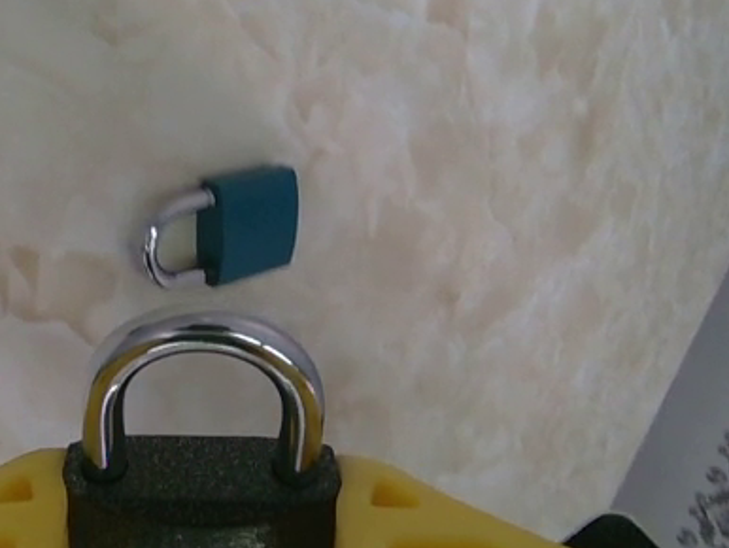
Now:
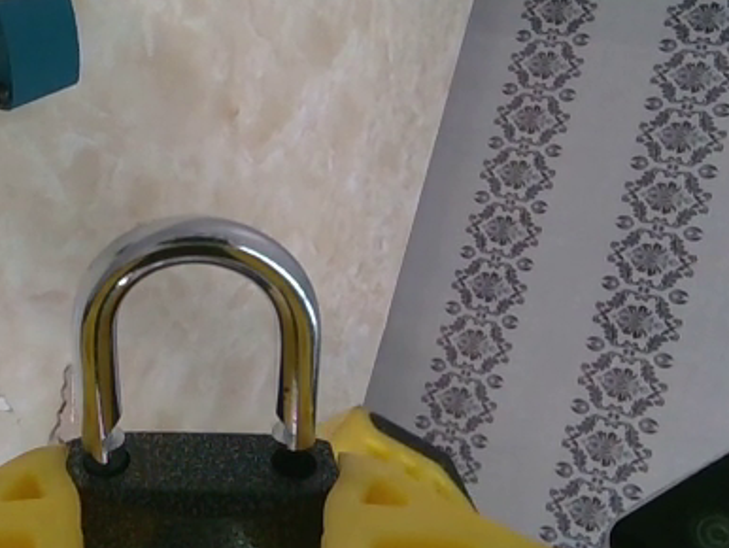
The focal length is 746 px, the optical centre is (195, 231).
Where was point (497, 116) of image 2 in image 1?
out of view
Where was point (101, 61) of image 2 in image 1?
[318, 241]
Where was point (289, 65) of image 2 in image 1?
[527, 250]
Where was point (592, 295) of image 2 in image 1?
out of view
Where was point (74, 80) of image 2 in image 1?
[286, 260]
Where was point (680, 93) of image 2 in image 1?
out of view
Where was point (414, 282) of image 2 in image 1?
[640, 493]
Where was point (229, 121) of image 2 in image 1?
[446, 306]
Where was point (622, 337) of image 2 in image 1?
out of view
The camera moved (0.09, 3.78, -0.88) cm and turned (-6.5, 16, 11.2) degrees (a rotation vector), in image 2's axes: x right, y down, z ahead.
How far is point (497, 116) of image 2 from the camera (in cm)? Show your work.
Match in image 1: out of view, so can't triangulate
Depth by eye: about 77.9 cm
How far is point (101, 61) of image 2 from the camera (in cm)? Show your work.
Match in image 1: (318, 241)
Lens distortion: small
With the camera's turn undone = (318, 241) rotated by (6.5, -16, -11.2) degrees = (101, 153)
Parallax in y = 153 - 61 = 92 px
Pixels from centre = 153 - 231 = -78 px
Depth = (focal length * move down - pixels from centre * move ahead) / parallax = (746 * 3.78 - (-78) * (-0.88)) / 92 = (2819.88 - 68.64) / 92 = 2751.24 / 92 = 29.9 cm
